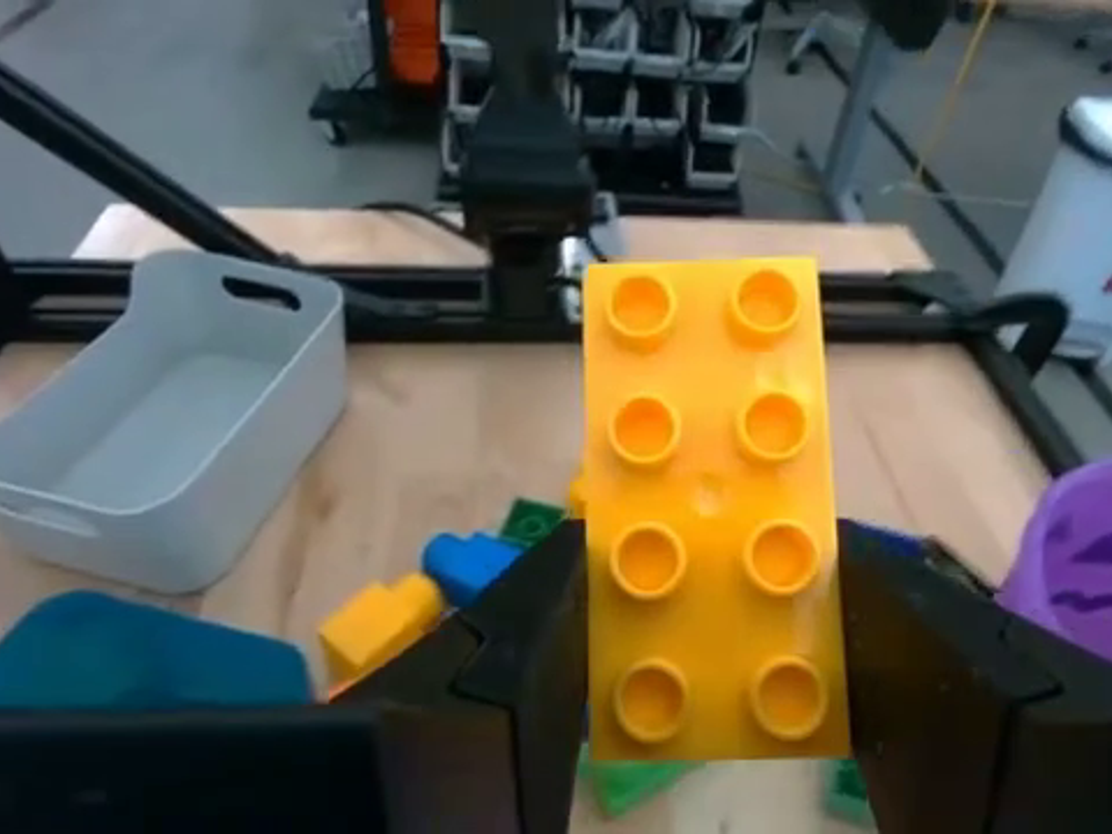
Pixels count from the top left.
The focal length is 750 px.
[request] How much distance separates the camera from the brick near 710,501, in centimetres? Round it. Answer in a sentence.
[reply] The distance between the lens and the brick near 710,501 is 10 cm.
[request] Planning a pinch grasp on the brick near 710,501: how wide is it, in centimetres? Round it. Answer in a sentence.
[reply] The brick near 710,501 measures 3 cm across.
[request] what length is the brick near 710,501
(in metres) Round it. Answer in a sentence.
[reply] The maximum extent of the brick near 710,501 is roughly 0.07 m.
